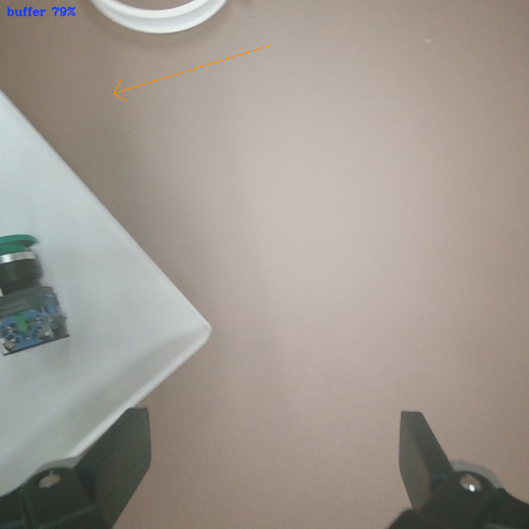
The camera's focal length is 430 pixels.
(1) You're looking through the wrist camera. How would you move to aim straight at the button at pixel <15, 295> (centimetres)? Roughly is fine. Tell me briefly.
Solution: Just 19 centimetres to the left and 2 centimetres up.
